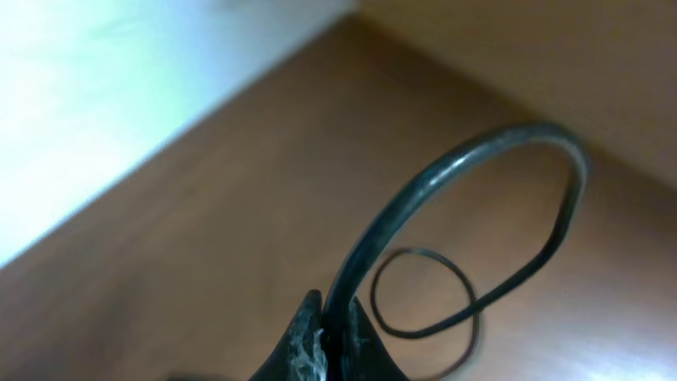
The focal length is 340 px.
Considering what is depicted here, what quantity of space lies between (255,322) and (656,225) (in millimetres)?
491

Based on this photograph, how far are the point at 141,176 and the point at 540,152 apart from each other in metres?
0.592

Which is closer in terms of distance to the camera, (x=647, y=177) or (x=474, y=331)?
(x=474, y=331)

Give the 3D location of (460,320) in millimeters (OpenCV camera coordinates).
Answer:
(141, 147, 383)

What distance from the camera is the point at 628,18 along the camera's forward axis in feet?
1.177

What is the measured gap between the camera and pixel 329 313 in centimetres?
7.9

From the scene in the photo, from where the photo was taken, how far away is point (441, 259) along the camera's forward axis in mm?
419

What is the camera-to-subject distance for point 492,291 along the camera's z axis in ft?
1.285

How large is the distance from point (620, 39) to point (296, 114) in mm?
421

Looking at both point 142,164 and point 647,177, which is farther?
point 142,164

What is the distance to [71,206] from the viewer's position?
49.8 cm

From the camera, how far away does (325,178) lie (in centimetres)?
49.5

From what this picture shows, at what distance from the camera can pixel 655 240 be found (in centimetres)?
39.6

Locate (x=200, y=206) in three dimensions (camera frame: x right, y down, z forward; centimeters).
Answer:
(-19.6, 2.6, 49.8)

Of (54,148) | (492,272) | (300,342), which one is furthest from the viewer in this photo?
(54,148)

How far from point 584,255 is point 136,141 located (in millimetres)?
614

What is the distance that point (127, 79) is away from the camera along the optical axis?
0.441 metres

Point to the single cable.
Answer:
(465, 159)
